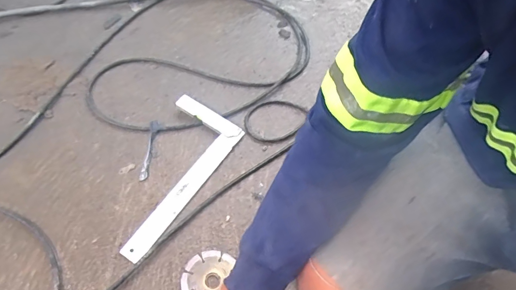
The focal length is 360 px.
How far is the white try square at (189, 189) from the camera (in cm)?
73.1
